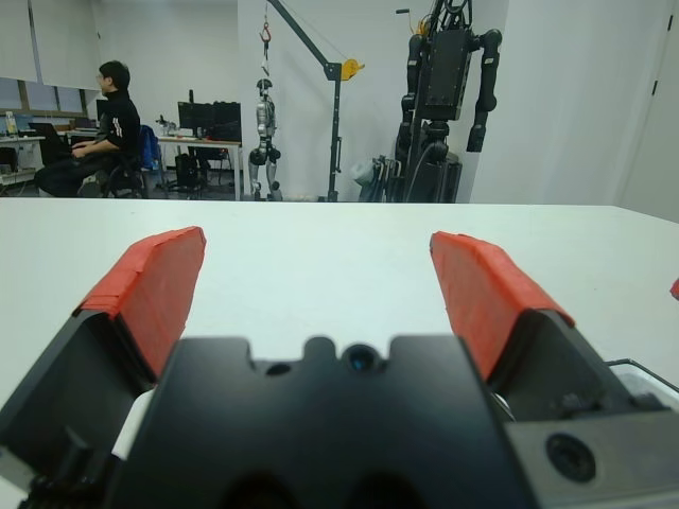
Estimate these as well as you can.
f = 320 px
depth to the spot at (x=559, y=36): 6.4 ft
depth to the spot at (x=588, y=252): 1.5 ft
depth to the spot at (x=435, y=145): 4.7 ft
